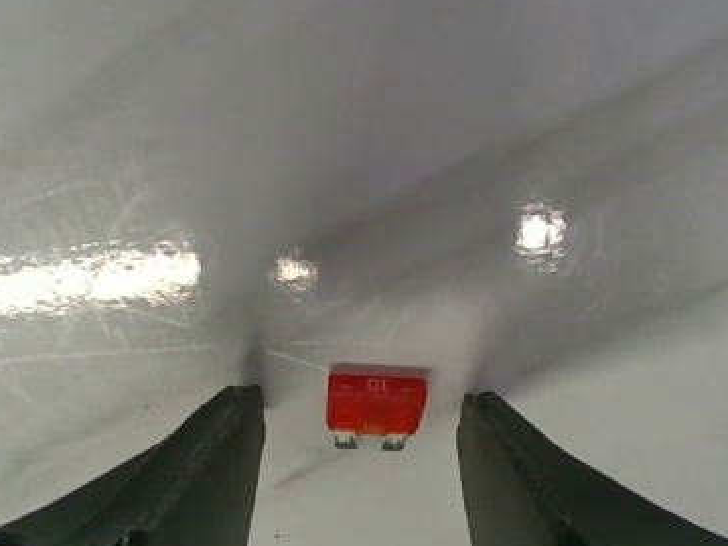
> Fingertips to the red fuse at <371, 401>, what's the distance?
0.2in.
